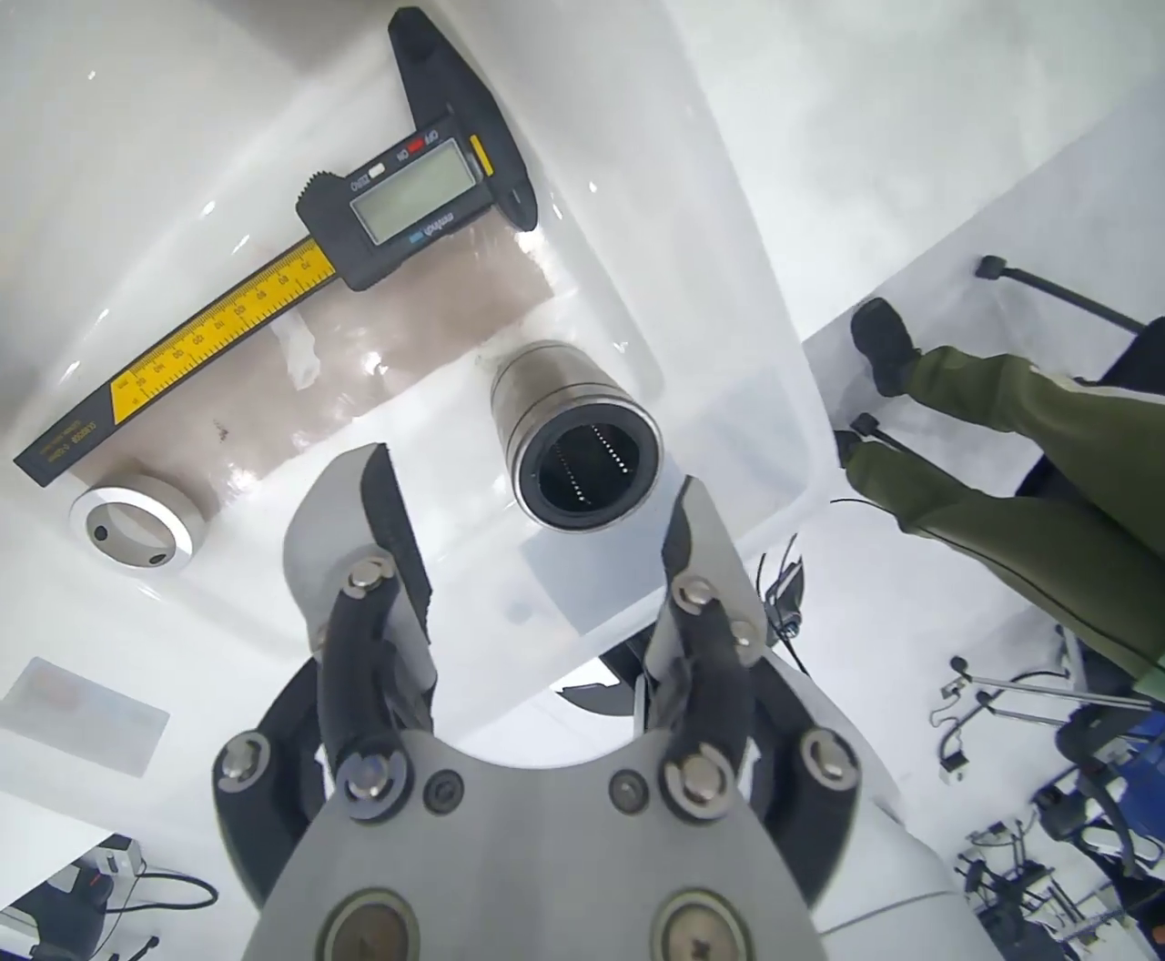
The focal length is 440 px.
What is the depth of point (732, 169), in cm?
16.9
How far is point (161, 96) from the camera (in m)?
0.126
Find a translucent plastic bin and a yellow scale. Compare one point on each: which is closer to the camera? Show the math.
Translucent plastic bin: at (729, 301), depth ≈ 19.7 cm
Yellow scale: at (274, 301), depth ≈ 15.4 cm
Comparison: 15.4 < 19.7
Closer: yellow scale
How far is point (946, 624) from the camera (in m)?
1.649
